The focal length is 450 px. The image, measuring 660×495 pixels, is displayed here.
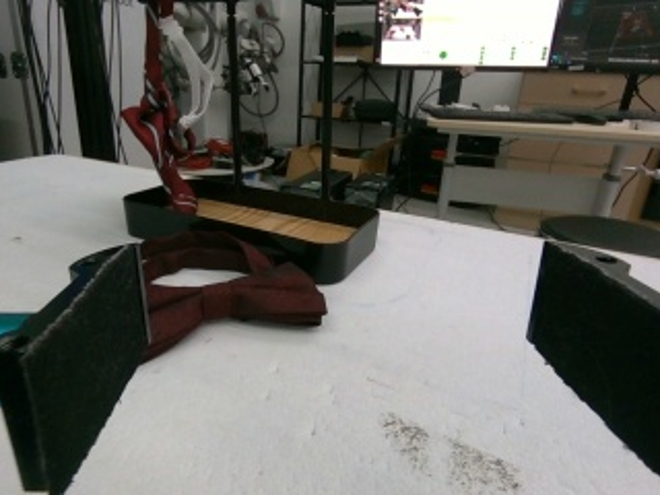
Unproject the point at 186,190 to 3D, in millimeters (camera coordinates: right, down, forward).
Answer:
(-129, -51, 391)

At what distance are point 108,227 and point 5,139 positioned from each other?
2201mm

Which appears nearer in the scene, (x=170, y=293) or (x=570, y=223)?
(x=170, y=293)

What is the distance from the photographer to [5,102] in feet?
6.358

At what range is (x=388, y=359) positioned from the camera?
22.9cm

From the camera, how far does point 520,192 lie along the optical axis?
1.838m

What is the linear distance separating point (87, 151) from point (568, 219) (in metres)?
1.462

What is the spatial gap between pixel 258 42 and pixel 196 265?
3.096m

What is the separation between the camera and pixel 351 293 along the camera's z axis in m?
0.292

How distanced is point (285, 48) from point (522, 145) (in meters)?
1.793

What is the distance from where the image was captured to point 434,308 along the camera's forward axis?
28.3 centimetres

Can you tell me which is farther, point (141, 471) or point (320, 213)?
point (320, 213)

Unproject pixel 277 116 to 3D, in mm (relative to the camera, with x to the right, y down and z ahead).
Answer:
(-407, -999, 3397)

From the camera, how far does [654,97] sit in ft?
6.869

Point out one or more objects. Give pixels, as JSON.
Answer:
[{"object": "plain tie", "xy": [227, 289]}]

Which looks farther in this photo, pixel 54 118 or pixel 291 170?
pixel 291 170

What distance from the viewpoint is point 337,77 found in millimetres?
3194

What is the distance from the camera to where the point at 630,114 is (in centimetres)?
153.4
